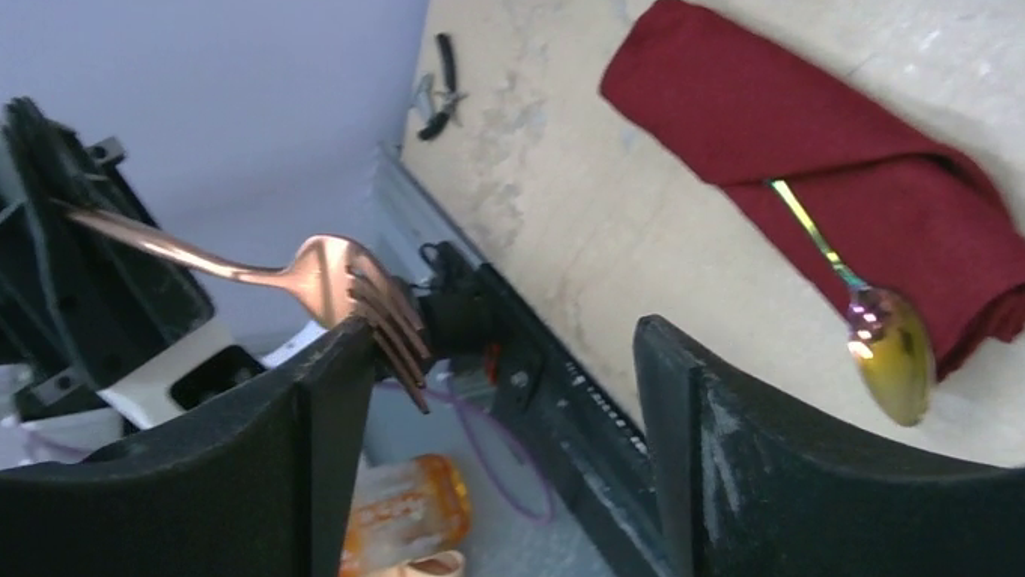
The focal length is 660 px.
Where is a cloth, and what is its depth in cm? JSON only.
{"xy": [750, 113], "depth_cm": 35.1}
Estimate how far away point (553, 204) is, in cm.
54.5
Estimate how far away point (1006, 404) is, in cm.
28.7
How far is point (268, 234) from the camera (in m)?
0.803
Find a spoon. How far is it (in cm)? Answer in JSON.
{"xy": [887, 342], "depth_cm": 30.2}
